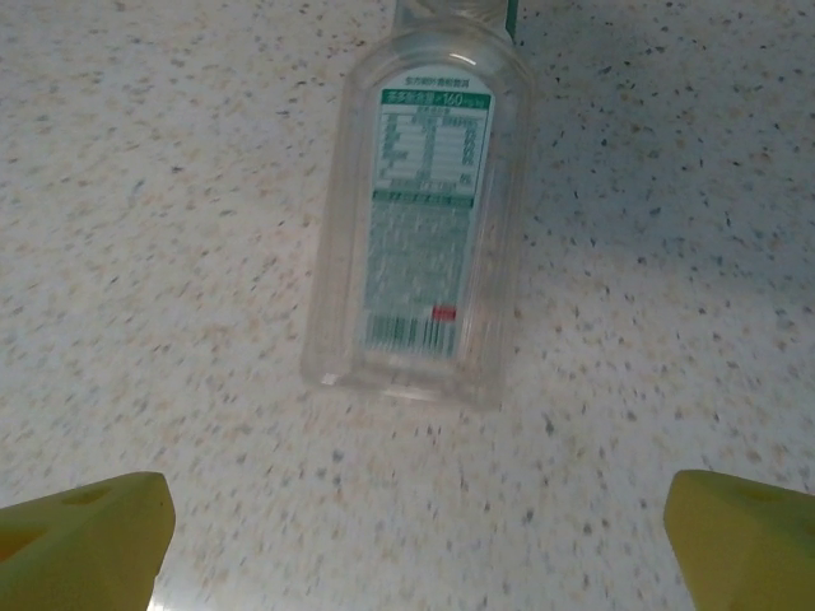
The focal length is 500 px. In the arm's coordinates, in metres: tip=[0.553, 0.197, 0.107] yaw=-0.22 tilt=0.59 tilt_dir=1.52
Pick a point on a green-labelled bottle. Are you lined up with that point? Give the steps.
Green-labelled bottle: at (420, 229)
Spot straight below the gripper: (444, 435)
Gap right in the picture: about -0.001 m
Gap up in the picture: about 0.059 m
Picture right, in the arm's axes = (cos(yaw), sin(yaw)) = (cos(-0.22), sin(-0.22)) = (0.976, -0.218)
Picture up, in the arm's axes = (-sin(yaw), cos(yaw)) = (0.218, 0.976)
Move = gap right * picture right + gap up * picture up = -0.001 * (0.976, -0.218) + 0.059 * (0.218, 0.976) = (0.012, 0.058) m
Target = tip + move = (0.553, 0.197) + (0.012, 0.058) = (0.565, 0.255) m
Distance to move = sqrt(0.012^2 + 0.058^2) = 0.059 m
Lined up (within 0.02 m)? 0.059 >= 0.02, so no
